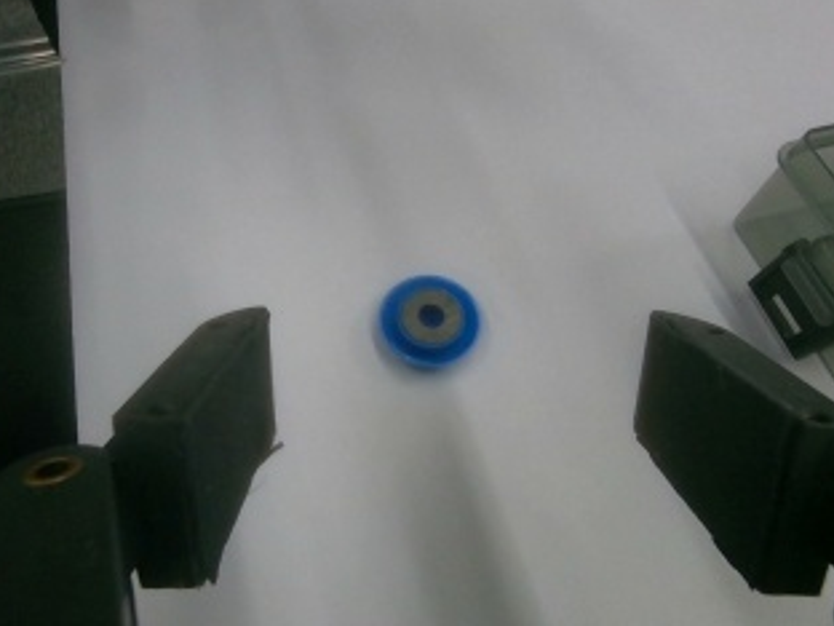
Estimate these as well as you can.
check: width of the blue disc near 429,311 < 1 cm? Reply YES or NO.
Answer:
NO
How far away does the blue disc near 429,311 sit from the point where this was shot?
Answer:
0.171 m
